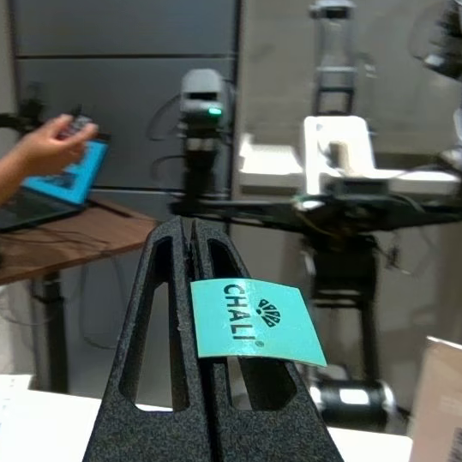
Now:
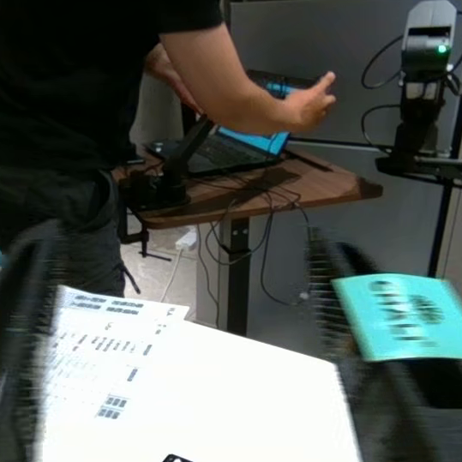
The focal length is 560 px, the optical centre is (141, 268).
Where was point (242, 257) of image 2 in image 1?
[57, 307]
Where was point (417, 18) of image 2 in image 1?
[190, 84]
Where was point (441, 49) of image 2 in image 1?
[212, 110]
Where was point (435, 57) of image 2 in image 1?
[209, 118]
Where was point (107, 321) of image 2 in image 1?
out of view
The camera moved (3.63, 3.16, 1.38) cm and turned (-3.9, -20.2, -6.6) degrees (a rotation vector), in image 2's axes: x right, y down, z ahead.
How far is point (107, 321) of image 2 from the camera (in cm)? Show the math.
In image 1: out of view, so can't triangulate
Depth by eye ≈ 61.0 cm
